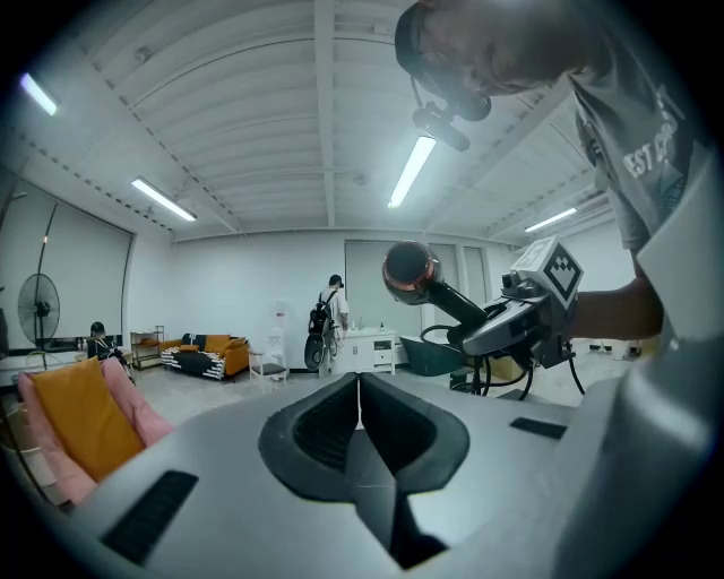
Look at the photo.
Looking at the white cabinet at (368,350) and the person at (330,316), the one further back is the white cabinet.
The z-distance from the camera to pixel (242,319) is 2.87 m.
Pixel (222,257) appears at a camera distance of 2.94 m.
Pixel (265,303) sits 2.96 m from the camera.
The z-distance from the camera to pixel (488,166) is 1.58 m.
